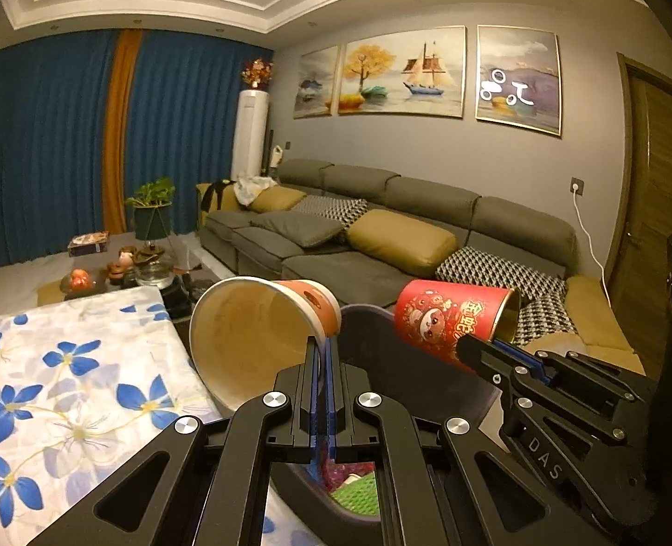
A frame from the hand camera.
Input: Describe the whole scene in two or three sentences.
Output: Two black grippers hold paper containers, one pale inside and one red with a cartoon design, over a dark bin in a living room. Behind them is a long grey sofa with mustard and patterned cushions, beneath framed paintings on a grey wall. A table with a blue-flowered cloth is on the left, with blue and orange curtains beyond it.
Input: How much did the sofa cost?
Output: The photo can't show what the sofa cost, so I can't tell.
Input: Distance of the point at (410, 155) from the lens in centimetres? Just the number.
Output: 195
Input: Given 7 centimeters, is the point @ (251, 337) nearer the camera than that? Reply YES or NO.
Output: NO
Input: The point at (165, 165) to the point @ (251, 337), how far in centimetres? Just the number.
Output: 324
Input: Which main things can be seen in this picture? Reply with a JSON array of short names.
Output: ["sofa", "cushions", "framed paintings", "curtains", "potted plant", "floral tablecloth", "dark bin", "paper container", "red container", "black grippers", "door", "wall socket", "white cable"]
Input: Compute the depth of the point at (536, 253) in camera coordinates. (Unit: centimetres) Just the number.
Output: 130
